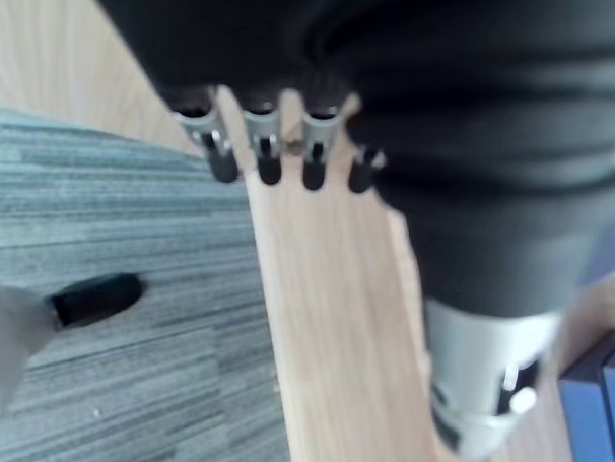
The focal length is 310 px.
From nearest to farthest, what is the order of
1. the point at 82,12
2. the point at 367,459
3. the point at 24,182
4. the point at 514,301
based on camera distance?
the point at 514,301
the point at 82,12
the point at 24,182
the point at 367,459

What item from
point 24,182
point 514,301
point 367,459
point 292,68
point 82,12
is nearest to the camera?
point 514,301

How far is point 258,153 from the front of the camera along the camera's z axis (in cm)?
15.1

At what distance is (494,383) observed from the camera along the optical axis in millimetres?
49

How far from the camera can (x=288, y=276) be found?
2.010ft

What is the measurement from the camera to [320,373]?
60.8cm

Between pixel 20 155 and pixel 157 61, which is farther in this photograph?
pixel 20 155

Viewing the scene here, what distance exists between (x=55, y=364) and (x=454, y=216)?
1.992ft

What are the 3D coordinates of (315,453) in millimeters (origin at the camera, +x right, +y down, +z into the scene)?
(15, 424, 569)

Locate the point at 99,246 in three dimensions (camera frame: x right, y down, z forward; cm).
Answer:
(-34.6, 2.5, 51.8)

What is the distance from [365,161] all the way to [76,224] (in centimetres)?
56.0

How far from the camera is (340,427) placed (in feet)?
1.986

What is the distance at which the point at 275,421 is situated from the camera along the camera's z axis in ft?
1.985

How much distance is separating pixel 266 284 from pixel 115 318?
267mm

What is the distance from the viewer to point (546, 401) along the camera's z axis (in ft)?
1.033

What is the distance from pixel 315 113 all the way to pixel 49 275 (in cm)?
55.4

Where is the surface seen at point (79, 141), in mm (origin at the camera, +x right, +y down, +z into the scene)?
(-387, -151, 537)

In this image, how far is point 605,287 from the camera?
0.445 metres

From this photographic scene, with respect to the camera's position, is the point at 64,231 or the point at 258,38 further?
the point at 64,231

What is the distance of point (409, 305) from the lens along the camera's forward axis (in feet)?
2.454

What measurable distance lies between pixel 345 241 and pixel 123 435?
1.751 feet

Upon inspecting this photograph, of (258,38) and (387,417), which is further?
(387,417)

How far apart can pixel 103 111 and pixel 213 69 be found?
0.482m
